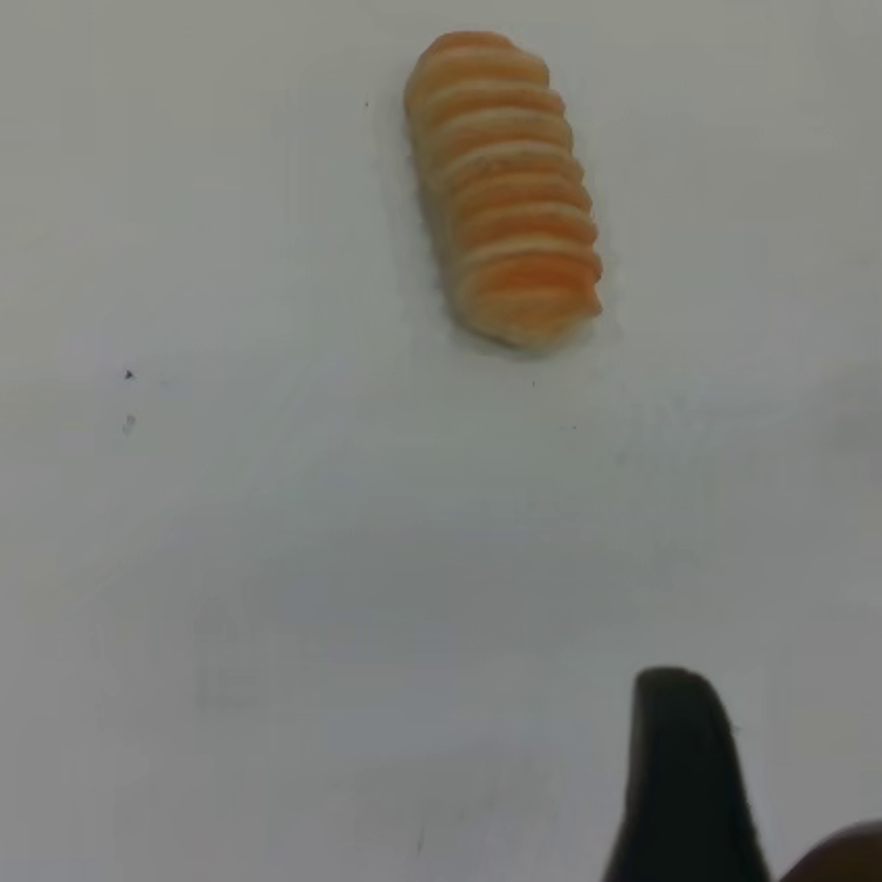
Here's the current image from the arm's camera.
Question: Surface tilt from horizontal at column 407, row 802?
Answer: 0°.

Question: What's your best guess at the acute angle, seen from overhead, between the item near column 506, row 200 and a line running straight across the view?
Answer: 78°.

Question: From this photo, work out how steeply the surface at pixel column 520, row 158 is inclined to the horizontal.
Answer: 8°.

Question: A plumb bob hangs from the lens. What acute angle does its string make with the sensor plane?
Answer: 62°.

